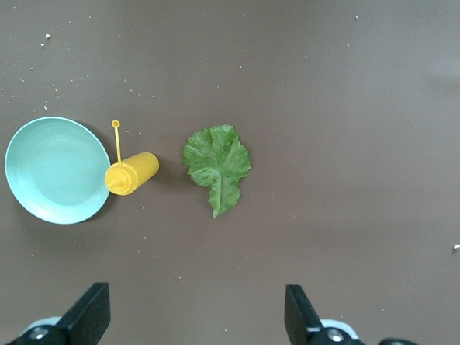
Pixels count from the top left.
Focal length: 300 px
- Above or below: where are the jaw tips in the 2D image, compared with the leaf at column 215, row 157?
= below
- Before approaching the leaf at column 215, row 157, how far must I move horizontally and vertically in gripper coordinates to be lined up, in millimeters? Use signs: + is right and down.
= 6, -60
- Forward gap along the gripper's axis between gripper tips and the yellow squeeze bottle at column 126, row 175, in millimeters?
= 256
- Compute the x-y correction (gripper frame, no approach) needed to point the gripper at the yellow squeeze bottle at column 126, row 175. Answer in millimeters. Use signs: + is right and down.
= -116, -40
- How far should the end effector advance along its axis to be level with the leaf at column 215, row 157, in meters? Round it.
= 0.39
